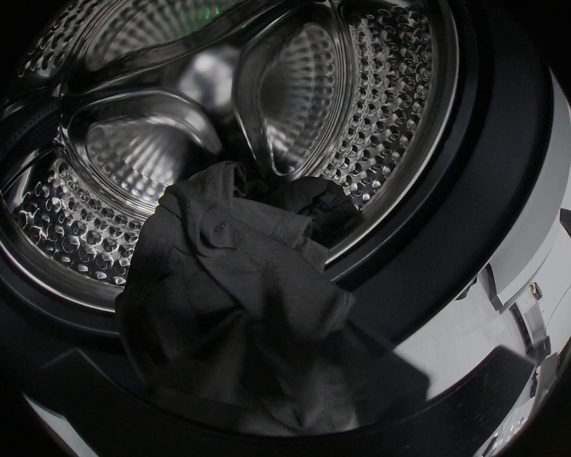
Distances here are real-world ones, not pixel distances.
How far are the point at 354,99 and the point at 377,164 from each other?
0.494 ft

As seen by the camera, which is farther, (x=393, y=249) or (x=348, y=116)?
(x=348, y=116)

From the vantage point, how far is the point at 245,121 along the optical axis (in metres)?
0.20

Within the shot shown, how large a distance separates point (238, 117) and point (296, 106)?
12.0 centimetres

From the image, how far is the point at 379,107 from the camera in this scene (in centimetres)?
19.2

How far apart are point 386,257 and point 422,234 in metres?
0.03

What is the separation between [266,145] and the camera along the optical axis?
0.822 feet

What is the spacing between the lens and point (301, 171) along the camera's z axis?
1.035ft

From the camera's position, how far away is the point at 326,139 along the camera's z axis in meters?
0.29

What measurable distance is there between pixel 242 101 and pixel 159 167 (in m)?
0.16

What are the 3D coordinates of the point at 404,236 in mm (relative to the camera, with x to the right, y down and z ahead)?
(89, 6, 97)

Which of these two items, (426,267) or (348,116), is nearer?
(426,267)

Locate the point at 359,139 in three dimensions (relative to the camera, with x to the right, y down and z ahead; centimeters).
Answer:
(13.4, -16.1, 24.2)

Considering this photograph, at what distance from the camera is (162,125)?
0.16m

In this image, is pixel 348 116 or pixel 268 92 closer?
pixel 268 92

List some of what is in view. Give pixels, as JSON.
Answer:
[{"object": "dark garment", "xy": [237, 286]}, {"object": "drum", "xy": [119, 149]}]

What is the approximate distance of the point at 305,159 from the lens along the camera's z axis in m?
0.31

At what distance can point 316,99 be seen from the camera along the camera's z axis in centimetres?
24.3
